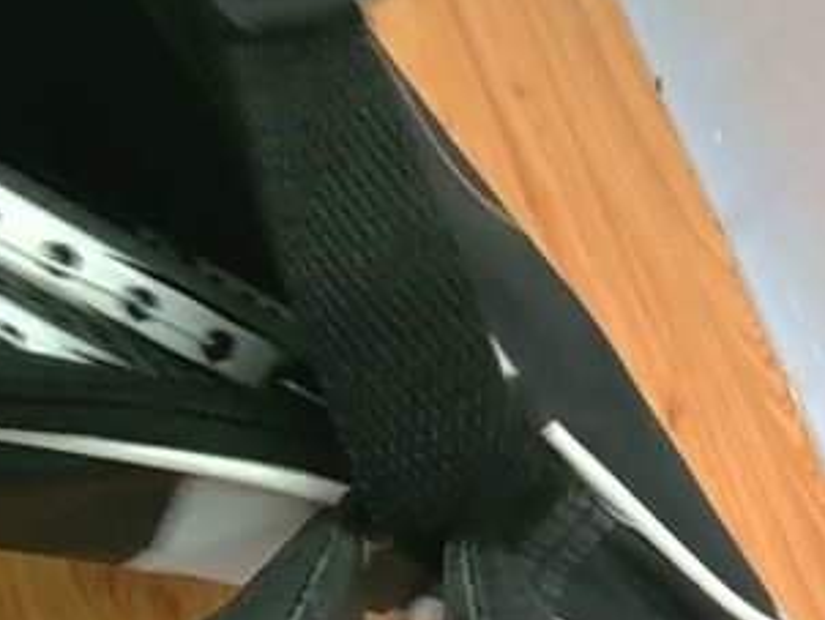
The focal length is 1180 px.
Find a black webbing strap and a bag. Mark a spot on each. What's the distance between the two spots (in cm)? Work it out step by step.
Black webbing strap: pixel (430, 416), depth ~ 12.6 cm
Bag: pixel (99, 307), depth ~ 14.4 cm
Offset across the image ~ 4.3 cm
Depth offset = 14.4 - 12.6 = 1.8 cm
Distance = sqrt(offset across the image**2 + depth offset**2) = sqrt(4.3**2 + 1.8**2) = 4.7 cm
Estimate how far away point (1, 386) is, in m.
0.13
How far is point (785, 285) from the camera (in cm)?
55.6
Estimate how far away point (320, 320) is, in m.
0.12
